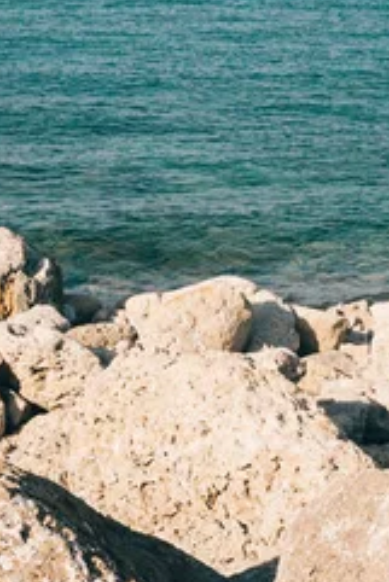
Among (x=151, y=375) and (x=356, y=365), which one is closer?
(x=151, y=375)

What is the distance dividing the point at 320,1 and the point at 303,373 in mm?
42526

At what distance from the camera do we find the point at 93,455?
921 cm

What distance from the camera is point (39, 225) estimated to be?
2671 cm

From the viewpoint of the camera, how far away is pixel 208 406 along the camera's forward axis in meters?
8.83

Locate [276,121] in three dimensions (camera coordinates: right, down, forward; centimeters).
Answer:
(203, -418, 3448)

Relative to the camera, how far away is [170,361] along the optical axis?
931 centimetres

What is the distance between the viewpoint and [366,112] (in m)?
35.3

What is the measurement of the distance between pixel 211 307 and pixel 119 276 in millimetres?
10589

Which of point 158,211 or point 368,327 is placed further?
point 158,211

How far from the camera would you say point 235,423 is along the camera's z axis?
8606 mm

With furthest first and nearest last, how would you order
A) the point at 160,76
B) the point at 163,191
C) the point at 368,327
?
the point at 160,76 > the point at 163,191 > the point at 368,327

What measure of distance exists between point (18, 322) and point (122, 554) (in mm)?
7621

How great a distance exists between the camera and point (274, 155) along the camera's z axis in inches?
1243

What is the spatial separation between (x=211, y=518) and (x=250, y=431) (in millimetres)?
577

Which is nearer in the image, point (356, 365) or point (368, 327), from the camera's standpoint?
point (356, 365)

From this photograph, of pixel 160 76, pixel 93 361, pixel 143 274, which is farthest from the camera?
pixel 160 76

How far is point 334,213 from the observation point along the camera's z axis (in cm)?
2765

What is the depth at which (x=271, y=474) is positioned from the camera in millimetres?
8379

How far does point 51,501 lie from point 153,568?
623 millimetres

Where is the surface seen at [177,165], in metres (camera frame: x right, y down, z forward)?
(-0.37, -2.76, 30.73)

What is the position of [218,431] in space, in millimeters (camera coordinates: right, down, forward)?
(151, 867, 8682)

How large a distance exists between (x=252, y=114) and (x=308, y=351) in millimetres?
20180
